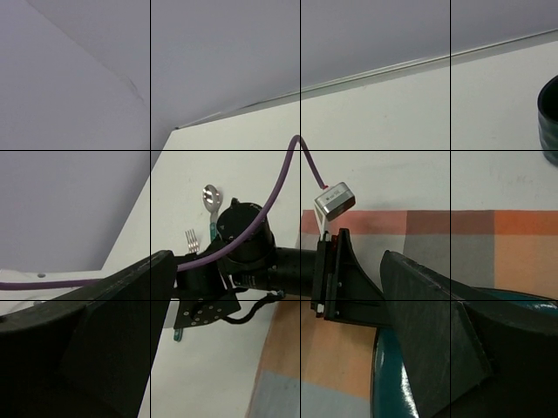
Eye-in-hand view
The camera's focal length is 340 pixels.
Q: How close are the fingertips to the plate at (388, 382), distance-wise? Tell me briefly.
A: 11.8 inches from the fingertips.
